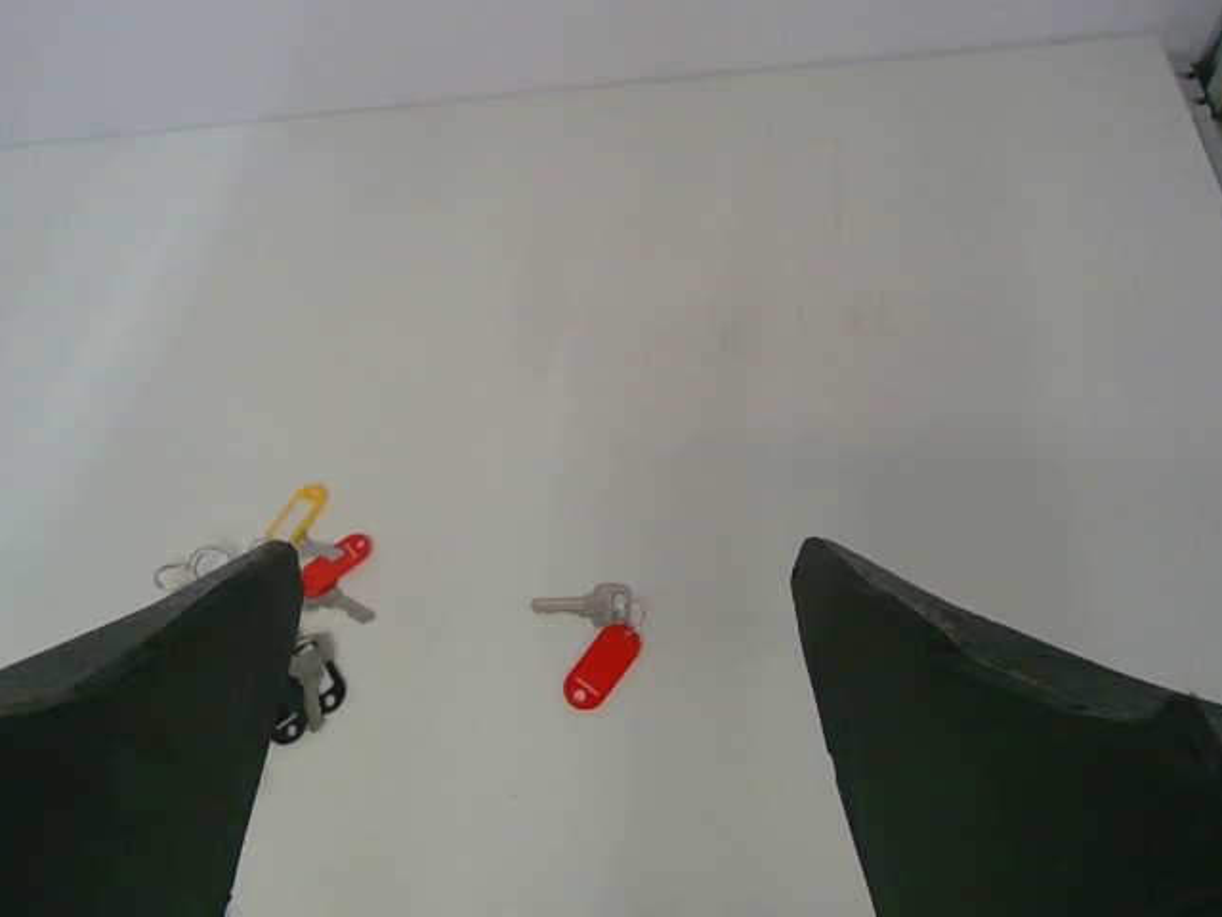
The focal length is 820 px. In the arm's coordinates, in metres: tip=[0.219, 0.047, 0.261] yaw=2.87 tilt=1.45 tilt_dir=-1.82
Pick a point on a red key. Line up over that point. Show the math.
Red key: at (611, 654)
Where the gripper would land: (680, 800)
Error right in the picture ≈ -0.027 m
Error up in the picture ≈ 0.068 m
Picture right, in the arm's axes = (cos(yaw), sin(yaw)) = (cos(2.87), sin(2.87)) = (-0.963, 0.268)
Picture up, in the arm's axes = (-sin(yaw), cos(yaw)) = (-0.268, -0.963)
Move = error right * picture right + error up * picture up = -0.027 * (-0.963, 0.268) + 0.068 * (-0.268, -0.963) = (0.008, -0.073) m
New position = tip + move = (0.219, 0.047) + (0.008, -0.073) = (0.227, -0.026) m
Distance to move = sqrt(0.008^2 + (-0.073)^2) = 0.073 m
Lined up already (within 0.02 m)? 0.073 >= 0.02, so no
